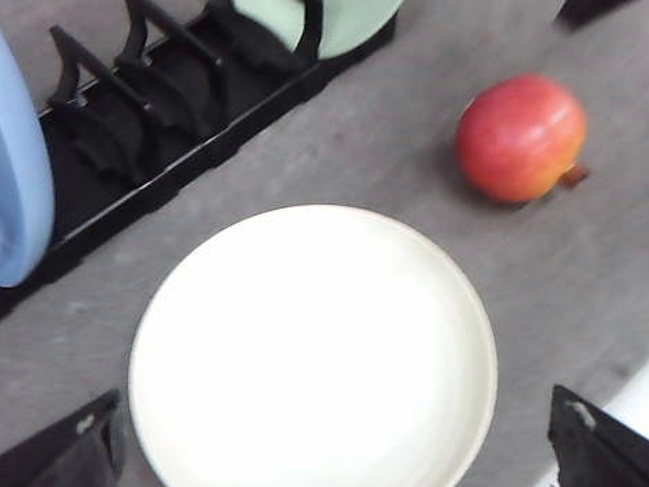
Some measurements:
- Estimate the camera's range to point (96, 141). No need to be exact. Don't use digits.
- Four hundred fifty-four millimetres.
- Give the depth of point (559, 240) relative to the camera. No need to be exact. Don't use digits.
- Four hundred twenty-seven millimetres.
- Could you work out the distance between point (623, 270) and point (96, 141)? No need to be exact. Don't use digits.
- Three hundred seventy-two millimetres.
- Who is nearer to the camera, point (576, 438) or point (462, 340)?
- Point (576, 438).
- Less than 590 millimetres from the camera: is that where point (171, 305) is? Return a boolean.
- True
